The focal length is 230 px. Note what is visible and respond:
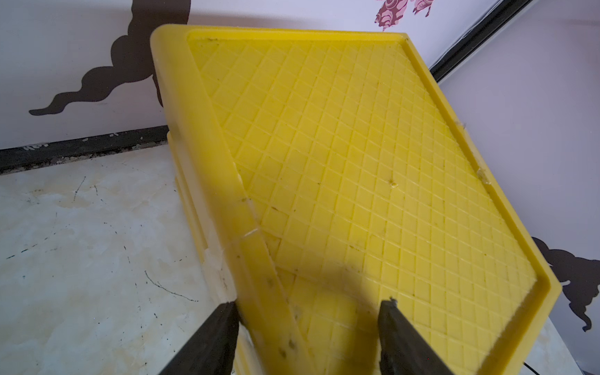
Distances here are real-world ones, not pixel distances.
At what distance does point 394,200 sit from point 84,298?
0.943 feet

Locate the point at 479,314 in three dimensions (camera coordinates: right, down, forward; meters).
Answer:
(0.090, 0.060, 0.117)

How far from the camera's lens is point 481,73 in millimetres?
545

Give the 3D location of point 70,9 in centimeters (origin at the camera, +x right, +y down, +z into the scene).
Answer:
(-18.8, -13.7, 19.0)

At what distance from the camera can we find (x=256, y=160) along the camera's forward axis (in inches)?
3.79

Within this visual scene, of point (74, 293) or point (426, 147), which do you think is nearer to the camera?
point (426, 147)

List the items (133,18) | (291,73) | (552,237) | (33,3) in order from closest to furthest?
(291,73) → (33,3) → (133,18) → (552,237)

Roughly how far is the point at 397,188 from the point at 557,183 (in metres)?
0.619

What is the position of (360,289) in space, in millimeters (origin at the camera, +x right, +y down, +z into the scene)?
(25, 39, 95)

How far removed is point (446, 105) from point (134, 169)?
323mm

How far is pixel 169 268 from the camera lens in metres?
0.257

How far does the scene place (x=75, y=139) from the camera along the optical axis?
0.278 m

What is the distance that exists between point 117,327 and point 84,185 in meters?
0.141

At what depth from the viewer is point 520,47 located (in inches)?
18.99

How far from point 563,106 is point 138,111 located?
75.0cm

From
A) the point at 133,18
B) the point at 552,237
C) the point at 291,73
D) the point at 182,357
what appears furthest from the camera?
the point at 552,237

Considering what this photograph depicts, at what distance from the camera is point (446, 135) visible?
0.524ft

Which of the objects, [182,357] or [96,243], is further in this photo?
[96,243]

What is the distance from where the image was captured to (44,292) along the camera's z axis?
21.4 cm

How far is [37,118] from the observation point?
245 mm

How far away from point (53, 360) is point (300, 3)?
417 millimetres

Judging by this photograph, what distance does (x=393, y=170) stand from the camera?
126 mm

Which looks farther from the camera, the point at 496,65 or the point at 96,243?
the point at 496,65
